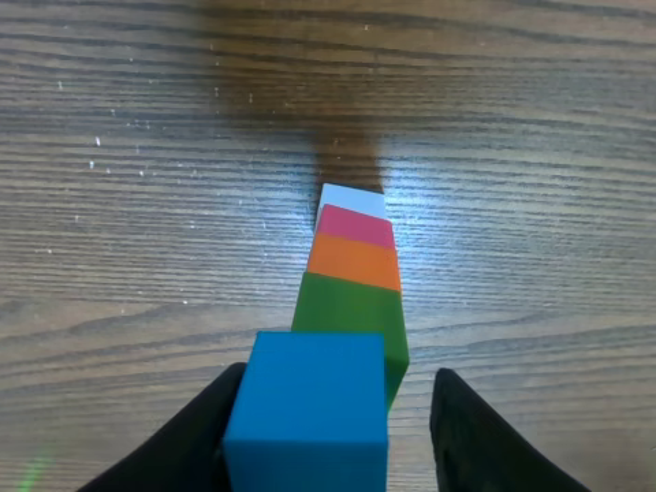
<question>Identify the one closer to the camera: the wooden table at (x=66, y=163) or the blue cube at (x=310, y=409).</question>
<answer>The blue cube</answer>
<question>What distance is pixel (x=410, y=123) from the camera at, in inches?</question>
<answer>6.7 inches</answer>
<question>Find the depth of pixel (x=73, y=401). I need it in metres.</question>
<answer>0.251 metres</answer>
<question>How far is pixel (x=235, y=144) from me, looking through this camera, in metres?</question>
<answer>0.178 metres</answer>
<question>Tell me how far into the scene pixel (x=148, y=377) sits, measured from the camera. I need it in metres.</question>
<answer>0.239 metres</answer>
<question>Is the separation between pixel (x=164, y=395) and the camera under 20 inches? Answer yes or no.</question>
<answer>Yes</answer>
